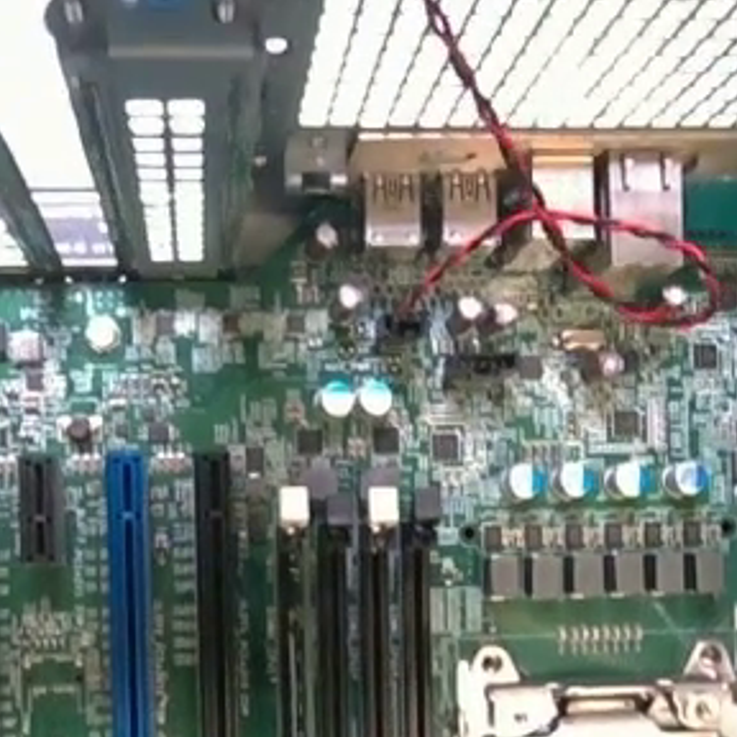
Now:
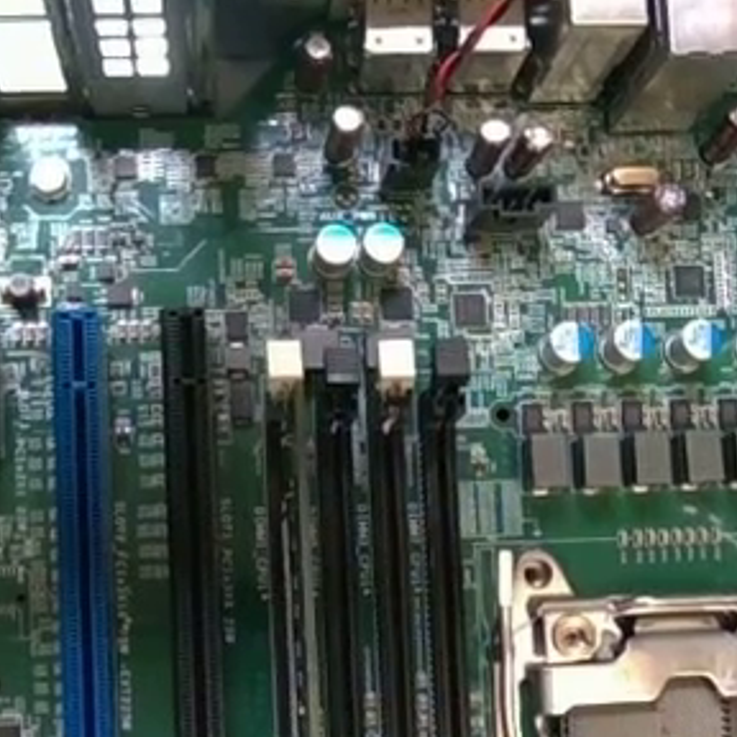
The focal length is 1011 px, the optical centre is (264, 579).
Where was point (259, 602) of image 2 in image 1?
[269, 683]
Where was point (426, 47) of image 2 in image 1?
[414, 240]
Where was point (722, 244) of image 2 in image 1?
[655, 392]
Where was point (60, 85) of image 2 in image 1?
[111, 261]
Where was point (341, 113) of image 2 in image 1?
[343, 291]
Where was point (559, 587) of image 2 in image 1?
[508, 674]
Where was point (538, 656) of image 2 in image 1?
[490, 731]
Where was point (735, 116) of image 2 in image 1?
[667, 295]
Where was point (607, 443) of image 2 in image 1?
[552, 561]
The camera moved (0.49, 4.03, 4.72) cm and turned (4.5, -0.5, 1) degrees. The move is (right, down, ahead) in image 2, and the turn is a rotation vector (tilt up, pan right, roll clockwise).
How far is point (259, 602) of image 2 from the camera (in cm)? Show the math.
Same point in image 1: (269, 683)
Lens distortion: small
Without the rotation = (269, 683) rotated by (-4.5, 0.5, -1) degrees = (280, 764)
Shift in y = 764 − 602 = 162 px
Pixels from centre = 764 − 579 = 185 px
Depth = (focal length × move down − pixels from centre × move ahead) ÷ shift = (1011 × 4.03 − 185 × 4.72) ÷ 162 = (4074.33 − 873.2) ÷ 162 = 3201.13 ÷ 162 = 19.8 cm
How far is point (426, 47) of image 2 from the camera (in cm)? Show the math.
Same point in image 1: (414, 240)
Lens distortion: small
Without the rotation = (414, 240) rotated by (-4.5, 0.5, -1) degrees = (414, 323)
Shift in y = 323 − 47 = 276 px
Pixels from centre = 323 − 579 = -256 px
Depth = (focal length × move down − pixels from centre × move ahead) ÷ shift = (1011 × 4.03 − (-256) × 4.72) ÷ 276 = (4074.33 − (-1208.32)) ÷ 276 = 5282.65 ÷ 276 = 19.1 cm
